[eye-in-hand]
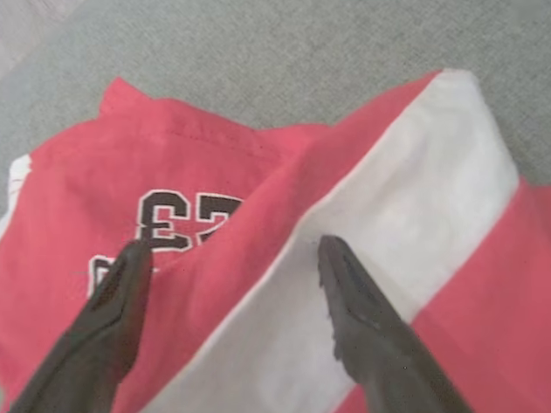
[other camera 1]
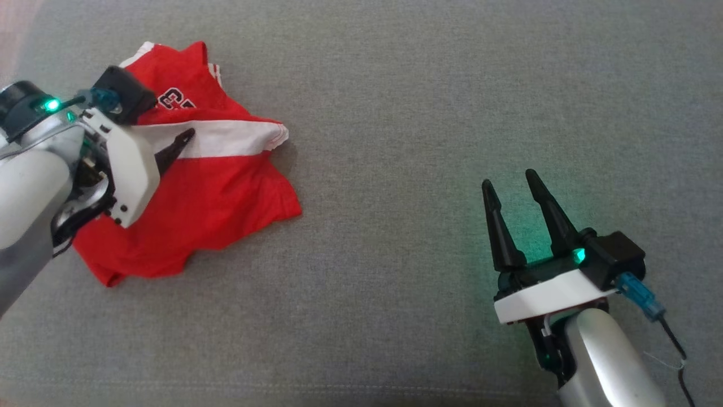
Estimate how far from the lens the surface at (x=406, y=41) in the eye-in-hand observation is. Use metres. Approximately 0.197 m.
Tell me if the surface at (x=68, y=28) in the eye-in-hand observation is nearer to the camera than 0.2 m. no
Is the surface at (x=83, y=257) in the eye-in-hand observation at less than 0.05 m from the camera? no
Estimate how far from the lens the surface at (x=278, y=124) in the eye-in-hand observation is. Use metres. Around 0.200 m.
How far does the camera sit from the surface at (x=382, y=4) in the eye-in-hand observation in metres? It's roughly 0.205 m from the lens.
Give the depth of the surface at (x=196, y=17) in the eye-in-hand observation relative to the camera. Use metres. About 0.235 m.
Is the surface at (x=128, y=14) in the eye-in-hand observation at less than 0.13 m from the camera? no
